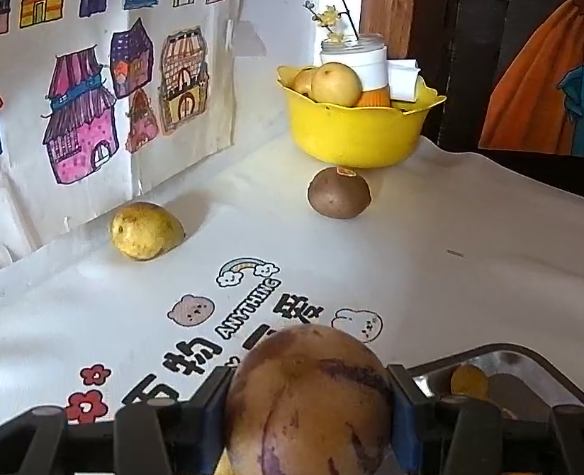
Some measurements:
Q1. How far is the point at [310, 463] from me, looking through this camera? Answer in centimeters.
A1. The point at [310, 463] has a depth from the camera of 11.3 cm.

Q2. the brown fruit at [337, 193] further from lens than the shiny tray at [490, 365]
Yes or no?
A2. yes

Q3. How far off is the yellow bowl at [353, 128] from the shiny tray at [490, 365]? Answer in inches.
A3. A string stretched from the shiny tray at [490, 365] to the yellow bowl at [353, 128] would measure 13.0 in.

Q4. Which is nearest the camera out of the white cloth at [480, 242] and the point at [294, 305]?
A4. Comparing how far the white cloth at [480, 242] and the point at [294, 305] are from the camera, the nearer is the point at [294, 305].

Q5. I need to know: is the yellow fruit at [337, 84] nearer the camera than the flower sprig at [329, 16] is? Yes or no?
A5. yes

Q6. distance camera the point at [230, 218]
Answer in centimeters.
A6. Looking through the camera, the point at [230, 218] is about 54.6 cm away.

